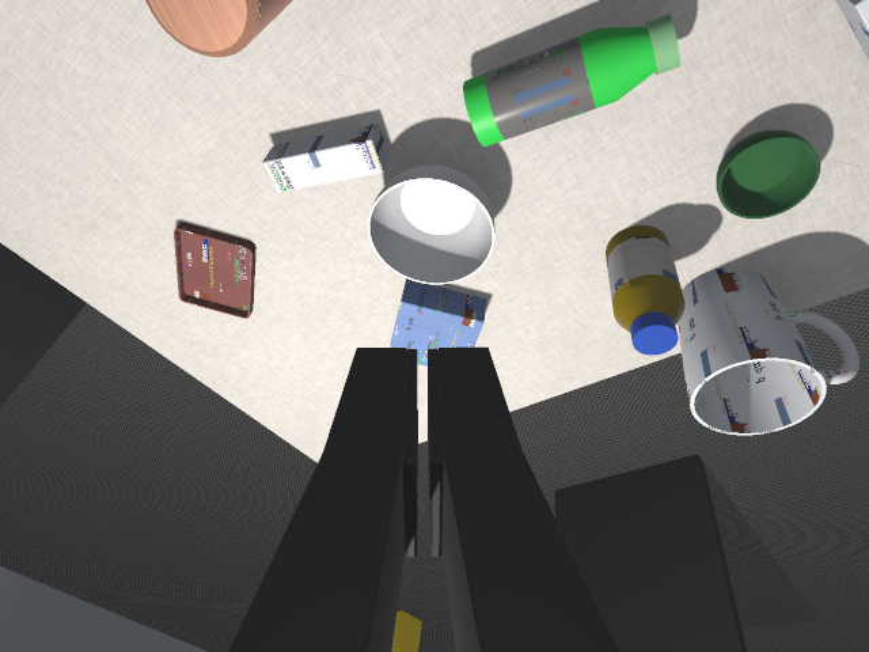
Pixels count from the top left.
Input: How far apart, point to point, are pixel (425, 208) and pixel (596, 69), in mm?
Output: 168 mm
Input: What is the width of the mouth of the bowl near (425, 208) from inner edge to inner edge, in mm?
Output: 91 mm
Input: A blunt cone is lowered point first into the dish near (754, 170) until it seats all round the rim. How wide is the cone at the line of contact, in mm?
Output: 58 mm
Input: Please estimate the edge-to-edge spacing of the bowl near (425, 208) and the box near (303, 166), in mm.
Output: 8 mm
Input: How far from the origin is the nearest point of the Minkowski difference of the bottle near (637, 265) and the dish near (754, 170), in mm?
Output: 50 mm
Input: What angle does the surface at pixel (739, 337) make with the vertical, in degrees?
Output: 3°
